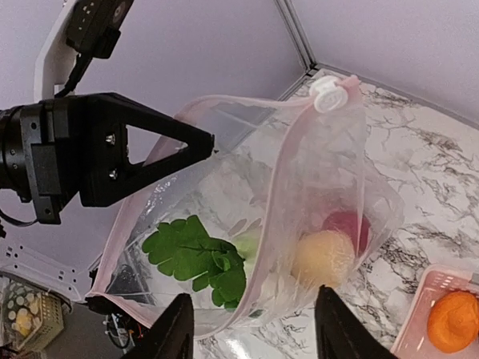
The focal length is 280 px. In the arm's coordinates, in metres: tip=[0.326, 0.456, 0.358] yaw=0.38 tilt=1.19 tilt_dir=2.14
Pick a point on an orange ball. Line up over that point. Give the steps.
Orange ball: at (454, 318)
Going straight down, the gripper lands at: (350, 336)
Error right in the picture ~ 0.143 m
Error up in the picture ~ -0.015 m, after correcting for the viewing angle (in raw pixels, the point is above the landing spot)
Picture right, in the arm's axes = (cos(yaw), sin(yaw)) = (cos(0.38), sin(0.38)) = (0.929, 0.371)
Picture up, in the arm's axes = (-sin(yaw), cos(yaw)) = (-0.371, 0.929)
Move = error right * picture right + error up * picture up = 0.143 * (0.929, 0.371) + (-0.015) * (-0.371, 0.929) = (0.138, 0.039) m
New position = tip + move = (0.326, 0.456) + (0.138, 0.039) = (0.464, 0.495) m
Distance to move = sqrt(0.138**2 + 0.039**2) = 0.143 m
Lined up to begin with (within 0.02 m)? 0.143 >= 0.02, so no
